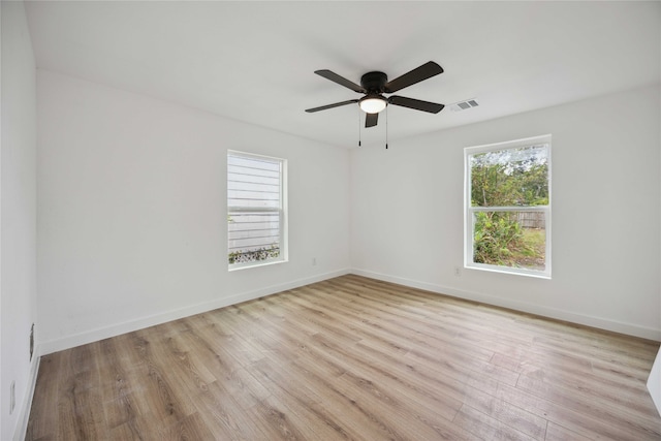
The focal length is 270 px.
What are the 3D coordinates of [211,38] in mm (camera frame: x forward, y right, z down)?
(1988, -873, -1330)

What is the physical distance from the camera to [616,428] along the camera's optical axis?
5.19 ft

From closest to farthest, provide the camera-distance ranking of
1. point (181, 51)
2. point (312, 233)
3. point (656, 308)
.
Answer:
1. point (181, 51)
2. point (656, 308)
3. point (312, 233)

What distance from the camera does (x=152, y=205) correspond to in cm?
296

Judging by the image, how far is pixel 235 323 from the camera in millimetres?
3047

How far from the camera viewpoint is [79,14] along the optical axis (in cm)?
175

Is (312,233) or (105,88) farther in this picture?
(312,233)

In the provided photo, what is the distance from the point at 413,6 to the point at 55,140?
313cm

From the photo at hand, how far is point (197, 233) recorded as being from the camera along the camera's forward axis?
333cm

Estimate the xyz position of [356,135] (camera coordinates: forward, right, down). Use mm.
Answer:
(4414, 428, -1375)

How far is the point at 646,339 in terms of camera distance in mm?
2664

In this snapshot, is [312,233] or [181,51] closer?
[181,51]

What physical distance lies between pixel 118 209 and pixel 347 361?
2.67m

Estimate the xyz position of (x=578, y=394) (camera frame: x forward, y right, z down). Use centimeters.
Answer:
(187, 171, 120)

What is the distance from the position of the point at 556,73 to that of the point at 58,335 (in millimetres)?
5033

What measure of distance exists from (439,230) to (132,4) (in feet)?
13.4

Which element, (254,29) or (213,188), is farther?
(213,188)

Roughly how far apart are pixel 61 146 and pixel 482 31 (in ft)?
11.8

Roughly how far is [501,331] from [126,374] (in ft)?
11.4

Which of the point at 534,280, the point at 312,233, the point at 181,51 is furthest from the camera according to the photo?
the point at 312,233

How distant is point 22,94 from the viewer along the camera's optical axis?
1.79 metres

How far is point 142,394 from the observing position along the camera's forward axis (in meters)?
1.88

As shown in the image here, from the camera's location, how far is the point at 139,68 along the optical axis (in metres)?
2.39
